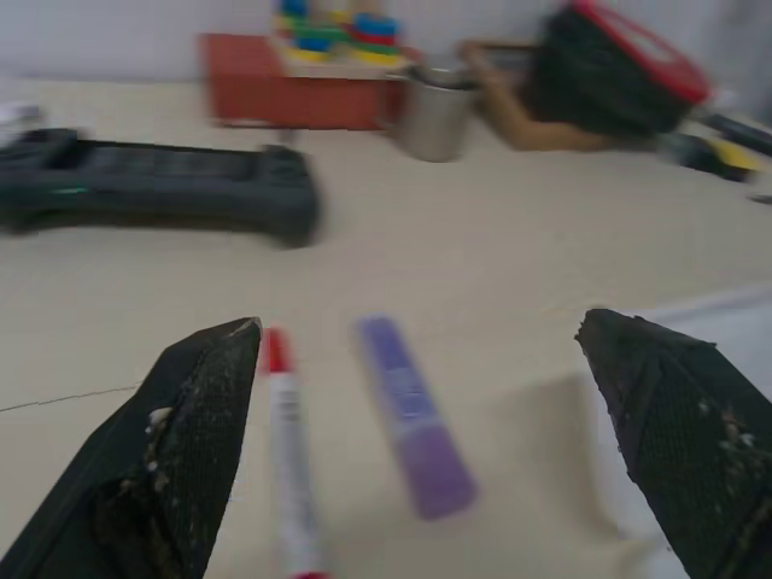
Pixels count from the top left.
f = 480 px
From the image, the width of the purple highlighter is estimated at 1 in.
